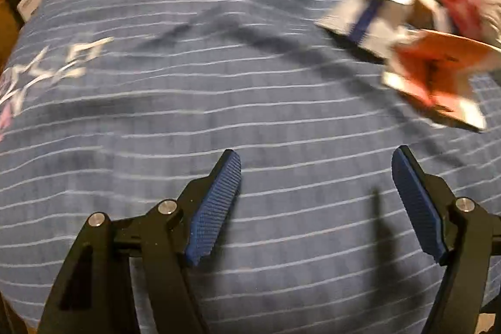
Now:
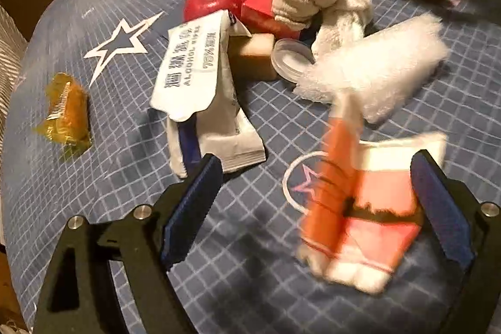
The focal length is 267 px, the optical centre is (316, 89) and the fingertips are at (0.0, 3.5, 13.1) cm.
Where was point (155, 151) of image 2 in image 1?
[308, 6]
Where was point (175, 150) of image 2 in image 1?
[348, 13]
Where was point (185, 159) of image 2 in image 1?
[359, 24]
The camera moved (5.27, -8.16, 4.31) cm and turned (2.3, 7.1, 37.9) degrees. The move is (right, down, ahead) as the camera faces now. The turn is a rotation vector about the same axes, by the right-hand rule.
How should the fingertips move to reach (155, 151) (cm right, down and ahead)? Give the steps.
In image 1: (308, 6)
Lens distortion: too large to triangulate
Depth ≈ 17.1 cm
Right of the camera ≈ -12.3 cm
Down from the camera ≈ 4.7 cm
Offset = (right, down, depth) - fingertips = (-12.3, 4.7, 17.1) - (0.0, 3.5, 13.1) = (-12.3, 1.2, 4.0) cm
Between the fingers? no
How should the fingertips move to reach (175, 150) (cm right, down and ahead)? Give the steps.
In image 1: (348, 13)
Lens distortion: too large to triangulate
Depth ≈ 14.7 cm
Right of the camera ≈ -8.9 cm
Down from the camera ≈ 3.8 cm
Offset = (right, down, depth) - fingertips = (-8.9, 3.8, 14.7) - (0.0, 3.5, 13.1) = (-8.9, 0.3, 1.6) cm
Between the fingers? no
